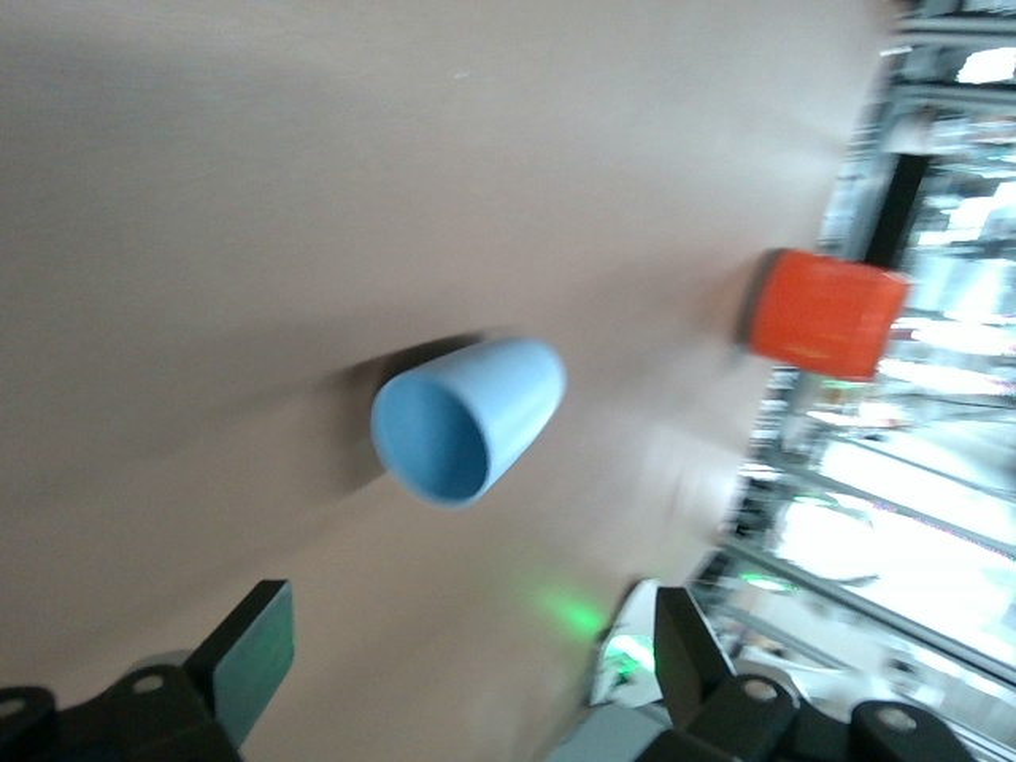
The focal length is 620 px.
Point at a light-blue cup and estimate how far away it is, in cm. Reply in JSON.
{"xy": [453, 419], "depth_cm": 36.4}
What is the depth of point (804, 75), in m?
0.802
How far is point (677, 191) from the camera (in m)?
0.588
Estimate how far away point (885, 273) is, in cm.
88.0
